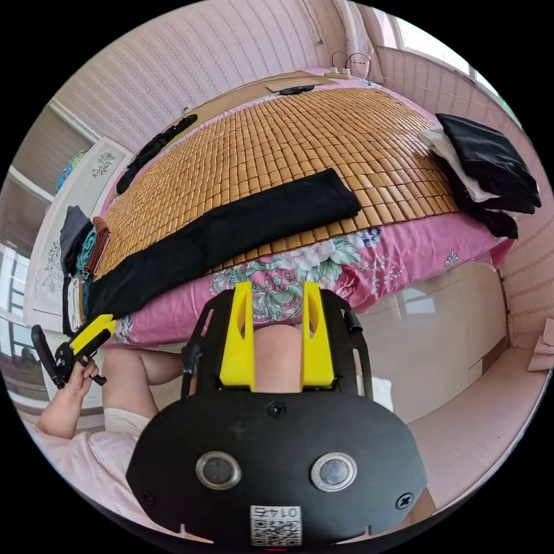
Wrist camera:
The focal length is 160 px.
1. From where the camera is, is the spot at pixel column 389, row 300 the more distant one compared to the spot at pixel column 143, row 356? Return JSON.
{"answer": true}
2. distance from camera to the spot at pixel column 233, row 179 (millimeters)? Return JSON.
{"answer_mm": 304}
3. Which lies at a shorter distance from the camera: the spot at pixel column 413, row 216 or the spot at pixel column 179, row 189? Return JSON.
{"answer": "spot at pixel column 413, row 216"}
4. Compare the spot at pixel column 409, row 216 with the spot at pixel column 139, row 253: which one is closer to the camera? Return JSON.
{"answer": "spot at pixel column 409, row 216"}
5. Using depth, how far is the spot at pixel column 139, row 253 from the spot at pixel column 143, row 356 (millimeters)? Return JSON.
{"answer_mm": 349}
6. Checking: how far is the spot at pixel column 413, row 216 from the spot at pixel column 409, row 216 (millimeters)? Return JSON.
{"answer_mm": 9}
